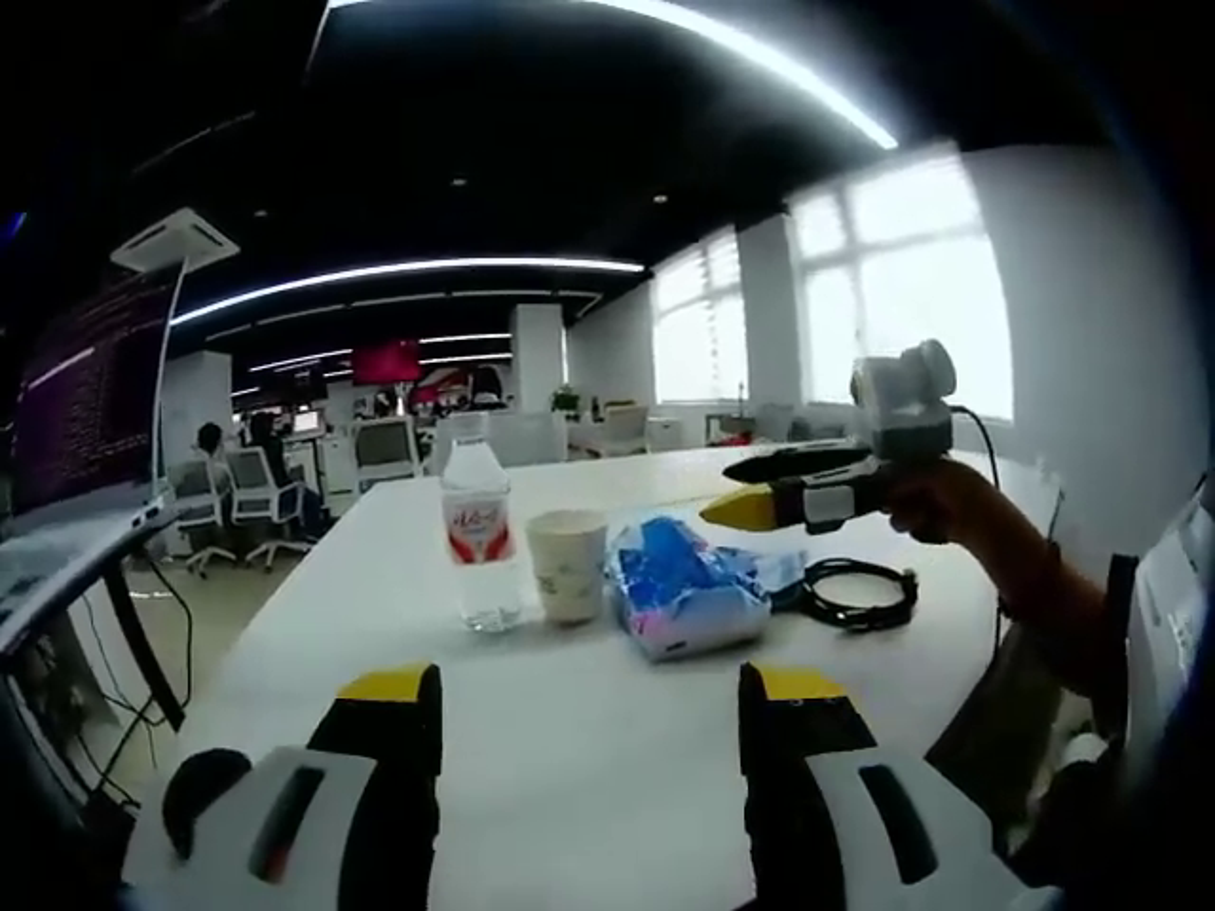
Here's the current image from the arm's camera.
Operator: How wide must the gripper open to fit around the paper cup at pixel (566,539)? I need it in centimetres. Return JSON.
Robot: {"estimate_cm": 5.5}
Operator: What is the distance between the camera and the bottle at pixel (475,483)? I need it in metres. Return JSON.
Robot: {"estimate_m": 0.287}
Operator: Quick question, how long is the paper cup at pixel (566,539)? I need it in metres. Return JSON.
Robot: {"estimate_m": 0.099}
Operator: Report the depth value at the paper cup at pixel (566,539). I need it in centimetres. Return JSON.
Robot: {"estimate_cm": 30.1}
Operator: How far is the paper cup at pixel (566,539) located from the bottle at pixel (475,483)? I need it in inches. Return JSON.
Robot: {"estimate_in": 3.2}
